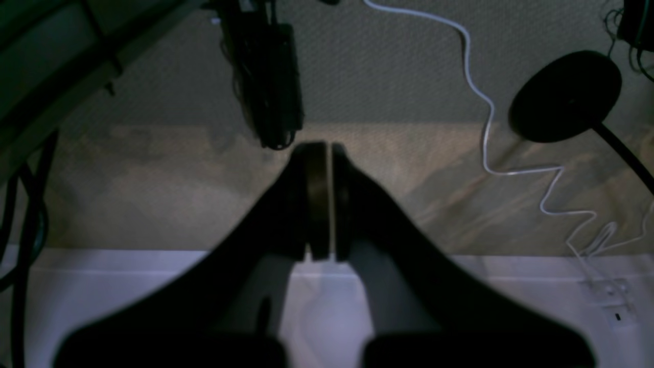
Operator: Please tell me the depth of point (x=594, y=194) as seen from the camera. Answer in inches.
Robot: 18.0 inches
